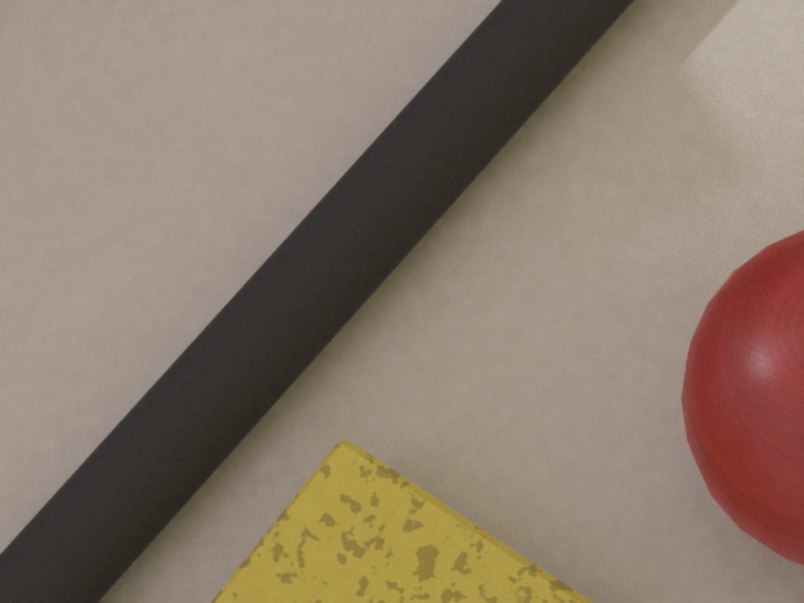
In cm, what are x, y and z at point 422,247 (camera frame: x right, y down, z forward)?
(0.5, -1.3, 61.6)

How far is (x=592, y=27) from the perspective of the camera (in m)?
0.614

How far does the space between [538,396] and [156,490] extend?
0.093 metres

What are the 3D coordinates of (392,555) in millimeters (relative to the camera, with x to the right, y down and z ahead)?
(-2, 57, 553)

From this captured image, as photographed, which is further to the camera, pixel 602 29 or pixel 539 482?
pixel 602 29

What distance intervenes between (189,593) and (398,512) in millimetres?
63

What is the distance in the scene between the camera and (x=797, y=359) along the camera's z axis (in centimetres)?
50.0

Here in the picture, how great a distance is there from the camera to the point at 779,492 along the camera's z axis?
0.504 metres

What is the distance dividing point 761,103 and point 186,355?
6.09 inches

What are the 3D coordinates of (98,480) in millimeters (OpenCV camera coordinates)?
(-71, 42, 579)

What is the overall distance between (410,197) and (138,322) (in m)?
0.081

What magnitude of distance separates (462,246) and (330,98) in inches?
2.36

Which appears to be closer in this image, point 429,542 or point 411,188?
point 429,542

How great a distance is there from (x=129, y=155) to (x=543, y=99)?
0.114 metres

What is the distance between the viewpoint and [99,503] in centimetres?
57.7

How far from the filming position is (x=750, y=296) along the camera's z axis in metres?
0.514

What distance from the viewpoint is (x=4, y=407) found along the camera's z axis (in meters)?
0.626

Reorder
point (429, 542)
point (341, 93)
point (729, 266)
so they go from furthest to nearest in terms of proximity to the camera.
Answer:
point (341, 93), point (729, 266), point (429, 542)

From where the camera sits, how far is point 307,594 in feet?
1.816

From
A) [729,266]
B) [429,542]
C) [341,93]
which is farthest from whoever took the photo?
[341,93]

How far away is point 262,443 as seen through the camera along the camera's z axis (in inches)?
23.70

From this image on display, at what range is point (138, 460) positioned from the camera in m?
0.580

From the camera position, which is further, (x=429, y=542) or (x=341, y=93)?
(x=341, y=93)
